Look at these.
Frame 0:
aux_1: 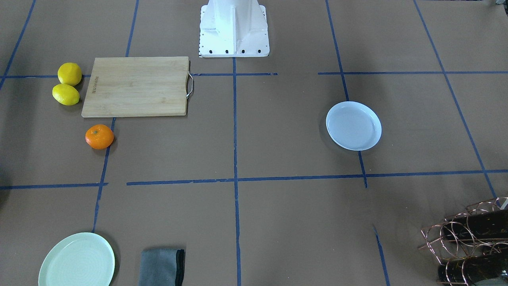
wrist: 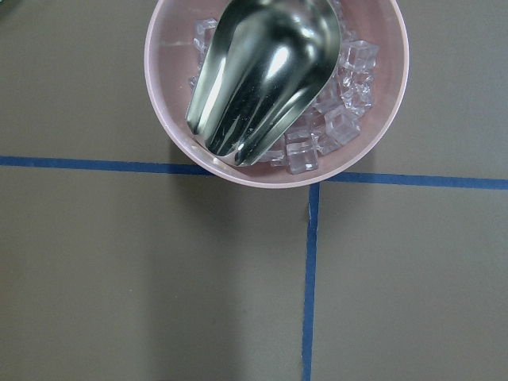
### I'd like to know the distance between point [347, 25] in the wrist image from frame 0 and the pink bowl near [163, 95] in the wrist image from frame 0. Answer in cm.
17.3

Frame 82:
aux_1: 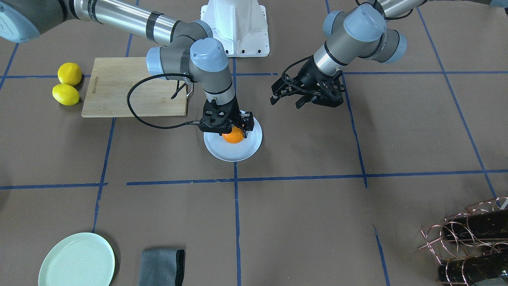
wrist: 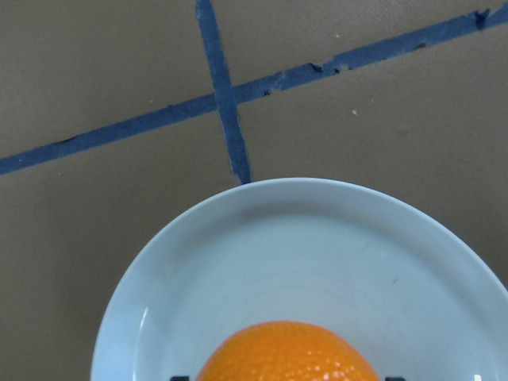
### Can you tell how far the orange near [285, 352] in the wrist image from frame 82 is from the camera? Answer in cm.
13.2

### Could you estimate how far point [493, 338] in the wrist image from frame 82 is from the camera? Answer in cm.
14.8

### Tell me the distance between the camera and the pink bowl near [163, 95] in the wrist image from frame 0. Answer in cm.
29.8

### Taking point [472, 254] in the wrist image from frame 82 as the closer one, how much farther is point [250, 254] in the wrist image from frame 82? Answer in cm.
3.4

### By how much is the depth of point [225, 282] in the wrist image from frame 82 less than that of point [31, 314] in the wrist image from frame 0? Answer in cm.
19.4

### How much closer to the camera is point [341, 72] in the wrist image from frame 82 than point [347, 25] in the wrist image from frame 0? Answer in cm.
14.4

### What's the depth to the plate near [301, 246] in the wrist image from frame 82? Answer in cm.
17.2

